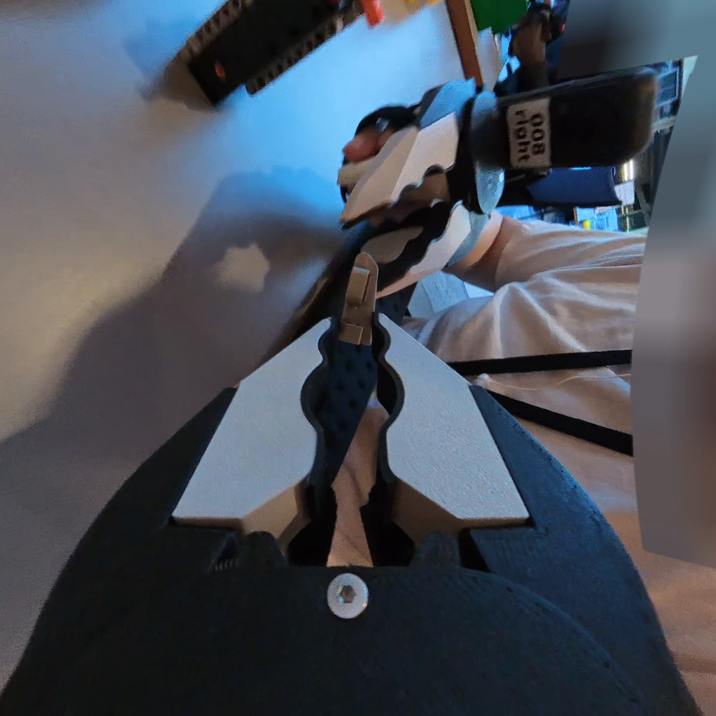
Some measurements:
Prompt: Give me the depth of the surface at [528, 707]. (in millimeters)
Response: About 41 millimeters.

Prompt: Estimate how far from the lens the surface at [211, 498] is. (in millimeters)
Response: About 68 millimeters.

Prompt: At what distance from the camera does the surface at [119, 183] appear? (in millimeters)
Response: About 179 millimeters.

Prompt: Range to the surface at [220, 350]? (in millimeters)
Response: About 220 millimeters.

